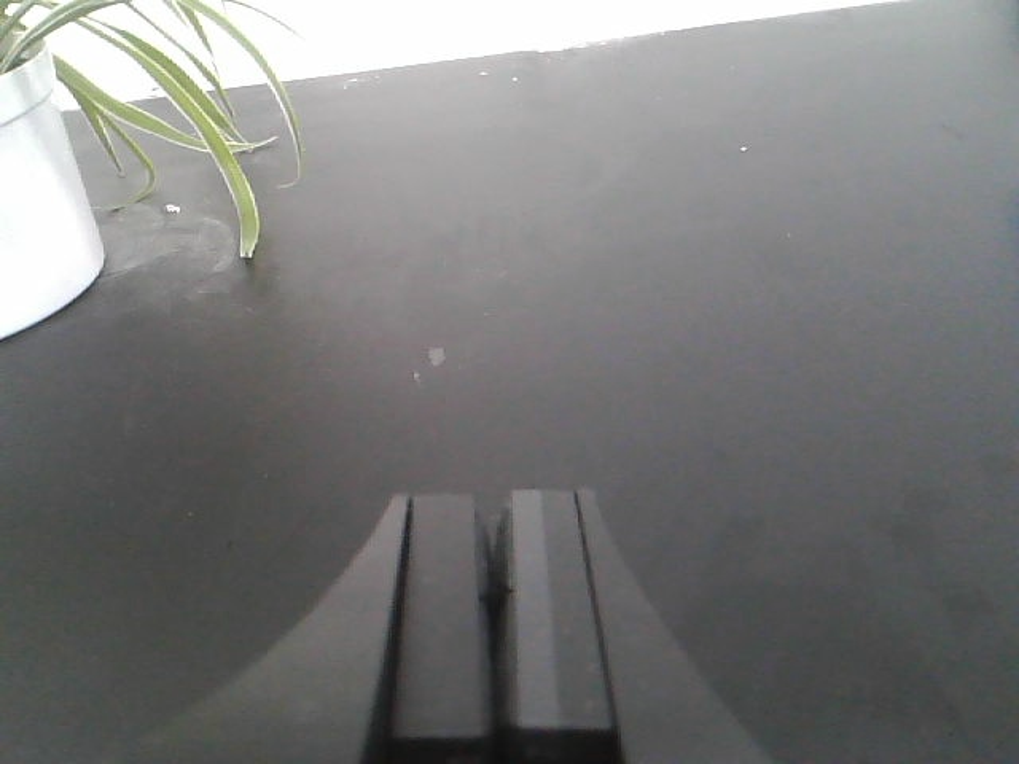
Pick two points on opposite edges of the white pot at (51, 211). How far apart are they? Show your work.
Physical size ≈ 13.9 cm
Opposite edges: (51, 59), (51, 312)
Size in the image = 312 - 59 = 253 px
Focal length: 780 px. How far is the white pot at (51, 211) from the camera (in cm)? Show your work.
Depth = focal length × physical size / size in the image = 780 × 13.9 / 253 = 42.9 cm
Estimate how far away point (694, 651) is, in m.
0.236
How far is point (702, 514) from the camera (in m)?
0.277
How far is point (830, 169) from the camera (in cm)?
47.4
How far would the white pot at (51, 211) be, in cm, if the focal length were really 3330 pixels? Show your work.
Depth = focal length × physical size / size in the image = 3330 × 13.9 / 253 = 183.0 cm
